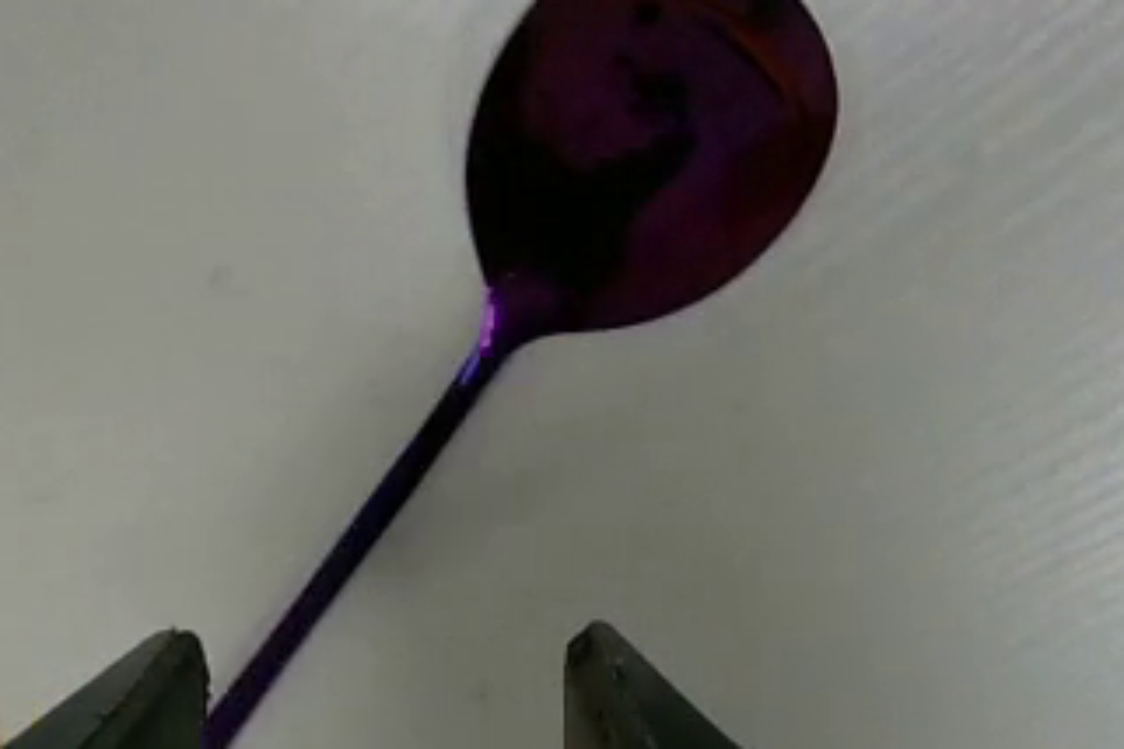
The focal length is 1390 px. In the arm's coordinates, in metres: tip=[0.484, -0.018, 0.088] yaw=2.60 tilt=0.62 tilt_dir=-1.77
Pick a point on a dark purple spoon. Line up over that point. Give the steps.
Dark purple spoon: pixel (653, 127)
Going straight down, the gripper lands at: (479, 509)
Gap right in the picture ≈ 0.023 m
Gap up in the picture ≈ 0.053 m
Picture right, in the arm's axes = (cos(yaw), sin(yaw)) = (cos(2.60), sin(2.60)) = (-0.857, 0.516)
Picture up, in the arm's axes = (-sin(yaw), cos(yaw)) = (-0.516, -0.857)
Move = gap right × picture right + gap up × picture up = 0.023 × (-0.857, 0.516) + 0.053 × (-0.516, -0.857) = (-0.047, -0.034) m
Goal = tip + move = (0.484, -0.018) + (-0.047, -0.034) = (0.437, -0.052) m
Distance to move = √((-0.047)² + (-0.034)²) = 0.058 m
Lined up to begin with (within 0.02 m)? 0.058 ≥ 0.02, so no
